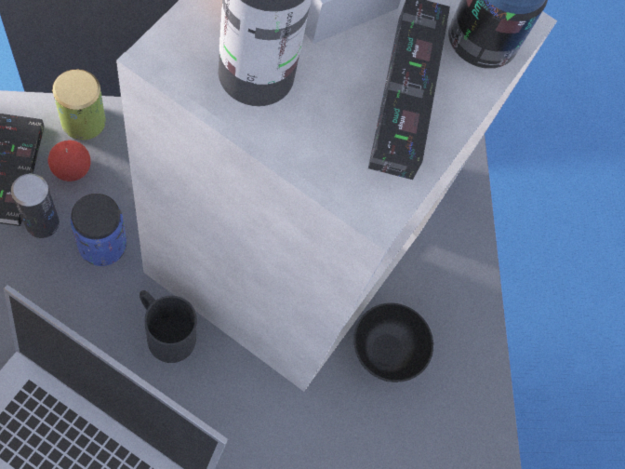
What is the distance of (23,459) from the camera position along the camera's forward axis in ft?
4.11

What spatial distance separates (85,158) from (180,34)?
0.59 m

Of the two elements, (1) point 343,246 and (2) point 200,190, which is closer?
(1) point 343,246

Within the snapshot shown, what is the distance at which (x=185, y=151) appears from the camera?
2.992 ft

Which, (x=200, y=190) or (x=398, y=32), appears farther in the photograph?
(x=200, y=190)

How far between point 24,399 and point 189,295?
0.935 ft

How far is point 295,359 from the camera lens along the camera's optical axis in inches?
49.31

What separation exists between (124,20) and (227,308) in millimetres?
859

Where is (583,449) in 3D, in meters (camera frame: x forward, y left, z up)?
(2.324, -0.728, -0.578)

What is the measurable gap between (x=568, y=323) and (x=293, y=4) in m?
1.95

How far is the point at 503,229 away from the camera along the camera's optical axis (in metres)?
2.55

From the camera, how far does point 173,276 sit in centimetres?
131.0

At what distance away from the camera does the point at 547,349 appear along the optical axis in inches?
95.29

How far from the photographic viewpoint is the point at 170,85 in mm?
841

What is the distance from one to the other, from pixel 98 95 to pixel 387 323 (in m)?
0.59

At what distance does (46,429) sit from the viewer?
1272 mm

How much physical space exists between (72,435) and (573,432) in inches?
59.85

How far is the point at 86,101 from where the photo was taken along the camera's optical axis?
137.7 cm

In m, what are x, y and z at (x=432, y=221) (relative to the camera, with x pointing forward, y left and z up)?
(1.502, -0.209, 0.022)

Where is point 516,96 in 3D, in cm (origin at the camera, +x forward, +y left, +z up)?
(273.4, -64.5, 43.6)
